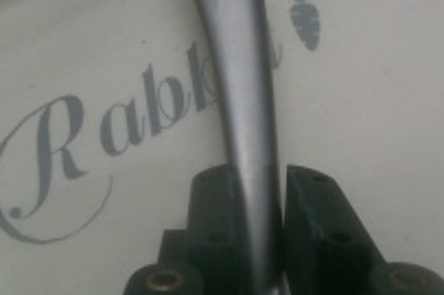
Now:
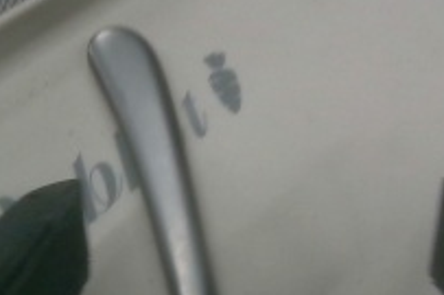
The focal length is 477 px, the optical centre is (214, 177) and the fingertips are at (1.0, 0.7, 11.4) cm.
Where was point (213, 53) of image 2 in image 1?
out of view
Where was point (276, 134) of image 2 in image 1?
[348, 79]
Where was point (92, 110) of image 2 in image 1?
[168, 22]
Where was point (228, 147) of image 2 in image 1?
[299, 84]
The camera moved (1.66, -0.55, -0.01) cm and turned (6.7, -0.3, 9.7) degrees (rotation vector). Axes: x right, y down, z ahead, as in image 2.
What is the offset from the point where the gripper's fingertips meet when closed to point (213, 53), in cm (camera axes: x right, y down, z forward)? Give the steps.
In image 1: out of view, so can't triangulate
Depth by eye ≈ 14.2 cm
Right of the camera = (x - centre x) · depth / focal length = (213 - 214) · 14.2 / 477 = 0.0 cm
Down from the camera = (y - centre y) · depth / focal length = (53 - 177) · 14.2 / 477 = -3.7 cm
Offset = (right, down, depth) - fingertips = (0.0, -3.7, 14.2) - (1.0, 0.7, 11.4) = (-1.0, -4.4, 2.8) cm
Between the fingers? no
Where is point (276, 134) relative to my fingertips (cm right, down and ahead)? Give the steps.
In image 1: (348, 79)
Lens distortion: small
Without the rotation = (348, 79) rotated by (-6.7, 0.3, -9.7) degrees = (335, 115)
Disparity in x = 335 - 276 = 59 px
Pixels from centre = 335 - 214 = 121 px
Depth = (focal length · move right - pixels from centre · move ahead) / disparity = (477 · 1.66 - 121 · (-0.01)) / 59 = (791.82 - (-1.21)) / 59 = 793.03 / 59 = 13.4 cm
Right of the camera = (x - centre x) · depth / focal length = (276 - 214) · 13.4 / 477 = 1.7 cm
Down from the camera = (y - centre y) · depth / focal length = (134 - 177) · 13.4 / 477 = -1.2 cm
Offset = (right, down, depth) - fingertips = (1.7, -1.2, 13.4) - (1.0, 0.7, 11.4) = (0.7, -1.9, 2.0) cm
Between the fingers? no
